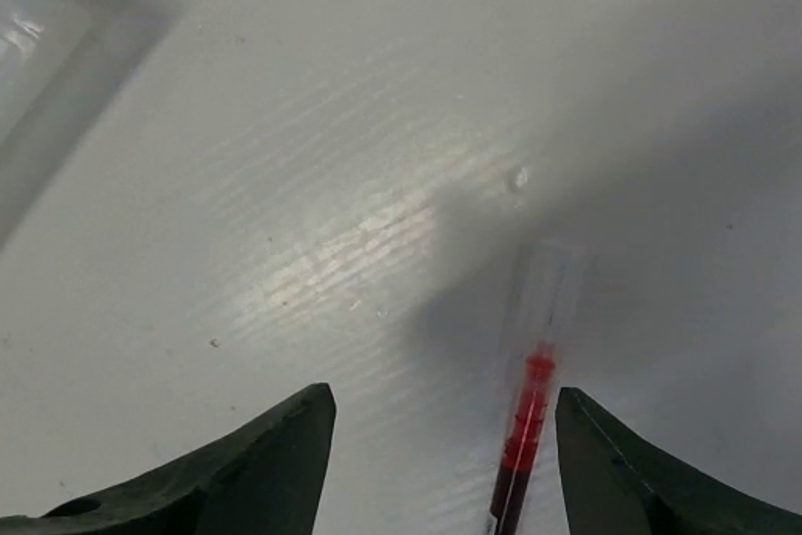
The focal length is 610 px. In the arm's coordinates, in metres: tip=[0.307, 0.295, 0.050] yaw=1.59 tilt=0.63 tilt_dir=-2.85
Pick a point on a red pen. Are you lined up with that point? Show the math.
Red pen: pixel (554, 274)
Going straight down, the gripper lands at: (470, 359)
Error right in the image ~ 0.024 m
Error up in the image ~ 0.027 m
Image right, in the arm's axes = (cos(yaw), sin(yaw)) = (cos(1.59), sin(1.59)) = (-0.019, 1.000)
Image up, in the arm's axes = (-sin(yaw), cos(yaw)) = (-1.000, -0.019)
Move = error right * image right + error up * image up = 0.024 * (-0.019, 1.000) + 0.027 * (-1.000, -0.019) = (-0.027, 0.023) m
Goal = tip + move = (0.307, 0.295) + (-0.027, 0.023) = (0.280, 0.318) m
Distance to move = sqrt((-0.027)**2 + 0.023**2) = 0.035 m
Lined up (within 0.02 m)? 0.035 >= 0.02, so no
